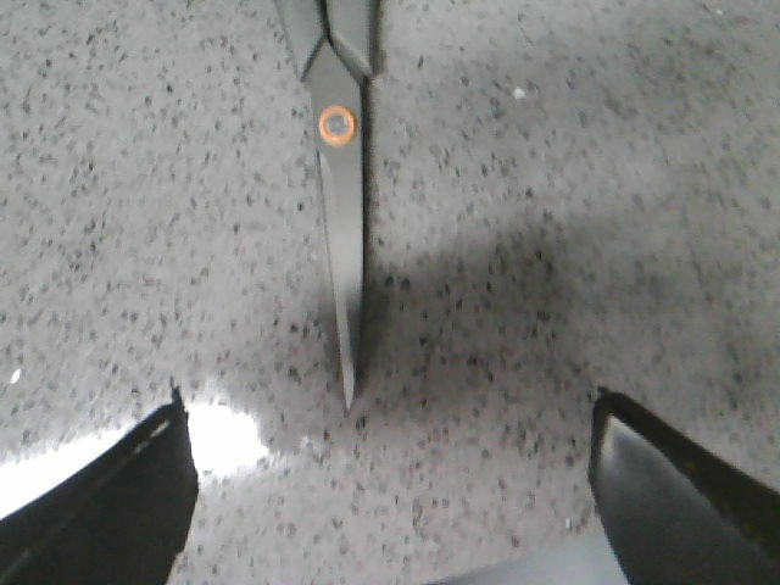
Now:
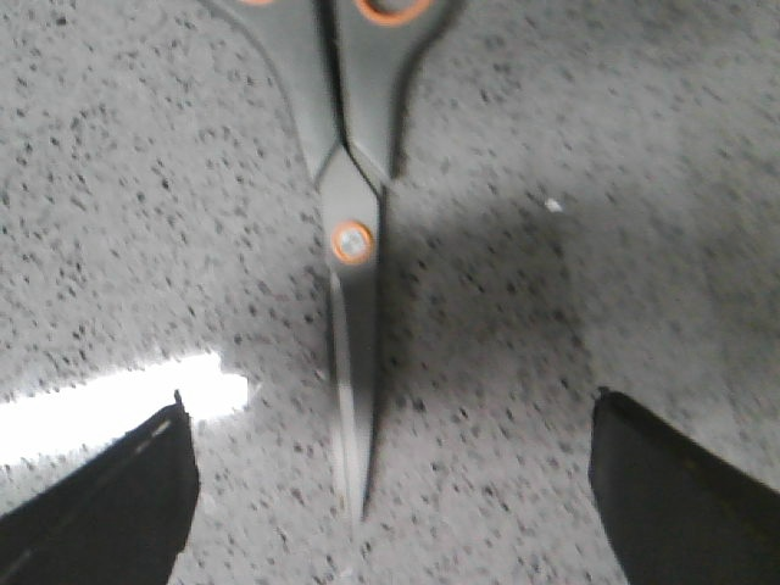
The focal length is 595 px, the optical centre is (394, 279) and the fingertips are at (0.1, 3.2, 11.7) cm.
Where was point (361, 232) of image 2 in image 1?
[346, 114]
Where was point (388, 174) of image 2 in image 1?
[368, 65]
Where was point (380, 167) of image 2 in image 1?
[361, 56]
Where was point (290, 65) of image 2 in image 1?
out of view
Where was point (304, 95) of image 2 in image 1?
out of view
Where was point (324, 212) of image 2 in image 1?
[312, 101]
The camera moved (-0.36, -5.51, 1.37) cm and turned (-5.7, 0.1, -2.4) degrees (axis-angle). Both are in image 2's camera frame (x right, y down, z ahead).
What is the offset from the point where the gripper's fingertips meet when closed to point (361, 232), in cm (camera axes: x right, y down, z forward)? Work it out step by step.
Same point in image 1: (346, 114)
Lens distortion: small
Corrected for the turn = (346, 114) rotated by (5.7, -0.1, 2.4) degrees = (352, 46)
Disparity in y = 46 − 232 = -186 px
Pixels from centre = 46 − 279 = -233 px
Depth = (focal length × move down − pixels from centre × move ahead) / disparity = (595 × (-5.51) − (-233) × 1.37) / (-186) = (-3278.45 − (-319.21)) / (-186) = -2959.24 / (-186) = 15.9 cm
Right of the camera = (x − centre x) × depth / focal length = (361 − 394) × 15.9 / 595 = -0.9 cm
Down from the camera = (y − centre y) × depth / focal length = (232 − 279) × 15.9 / 595 = -1.3 cm
From the fingertips = (right, down, depth) − fingertips = (-0.9, -1.3, 15.9) − (0.1, 3.2, 11.7) = (-1.0, -4.5, 4.2) cm
Would closing now pinch that exact spot? no
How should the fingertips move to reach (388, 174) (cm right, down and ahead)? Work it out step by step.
Same point in image 1: (368, 65)
Lens distortion: small
Corrected for the turn = (368, 65) rotated by (5.7, -0.1, 2.4) degrees = (376, -6)
Disparity in y = -6 − 174 = -180 px
Pixels from centre = -6 − 279 = -285 px
Depth = (focal length × move down − pixels from centre × move ahead) / disparity = (595 × (-5.51) − (-285) × 1.37) / (-180) = (-3278.45 − (-390.45)) / (-180) = -2888 / (-180) = 16.0 cm
Right of the camera = (x − centre x) × depth / focal length = (388 − 394) × 16.0 / 595 = -0.2 cm
Down from the camera = (y − centre y) × depth / focal length = (174 − 279) × 16.0 / 595 = -2.8 cm
From the fingertips = (right, down, depth) − fingertips = (-0.2, -2.8, 16.0) − (0.1, 3.2, 11.7) = (-0.3, -6.0, 4.3) cm
Would closing now pinch that exact spot? no
